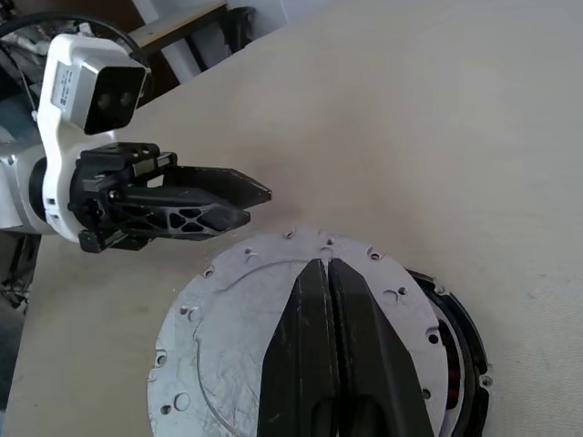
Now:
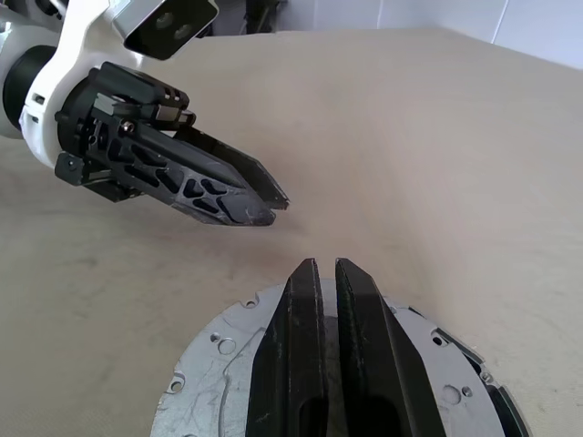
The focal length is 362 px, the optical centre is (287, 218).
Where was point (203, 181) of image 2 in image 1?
[181, 211]
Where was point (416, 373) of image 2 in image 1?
on the gripper
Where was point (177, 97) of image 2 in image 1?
[146, 151]
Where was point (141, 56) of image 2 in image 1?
[114, 131]
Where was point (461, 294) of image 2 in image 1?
[439, 222]
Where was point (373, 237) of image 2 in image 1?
[354, 200]
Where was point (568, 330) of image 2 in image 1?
[545, 219]
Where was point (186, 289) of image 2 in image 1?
hidden
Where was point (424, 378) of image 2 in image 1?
on the gripper
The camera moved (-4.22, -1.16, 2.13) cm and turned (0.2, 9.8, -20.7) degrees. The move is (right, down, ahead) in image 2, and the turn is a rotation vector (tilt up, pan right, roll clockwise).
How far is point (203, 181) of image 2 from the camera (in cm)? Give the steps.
Same point in image 1: (181, 211)
Lens distortion: small
With the camera's turn undone = (181, 211) rotated by (-0.2, -9.8, 20.7) degrees = (121, 161)
Shift in x = 121 − 203 = -82 px
Pixels from centre = 121 − 287 = -166 px
Depth = (focal length × move right − pixels from centre × move ahead) ÷ shift = (362 × (-4.22) − (-166) × 2.13) ÷ (-82) = (-1527.64 − (-353.58)) ÷ (-82) = -1174.06 ÷ (-82) = 14.3 cm
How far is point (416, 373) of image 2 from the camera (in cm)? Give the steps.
Same point in image 1: it moves with the camera, so can't triangulate
Depth ≈ 6.7 cm
